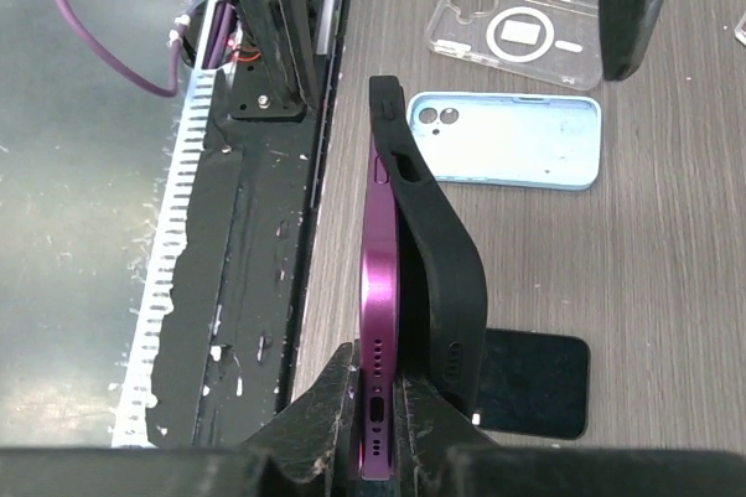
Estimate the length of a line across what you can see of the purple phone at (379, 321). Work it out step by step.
True span ≈ 8.4 cm
Edges: (379, 156), (379, 480)
Apparent span = 480 − 156 = 324 px
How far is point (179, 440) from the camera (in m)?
0.40
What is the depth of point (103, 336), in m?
0.43
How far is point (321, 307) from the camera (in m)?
0.42
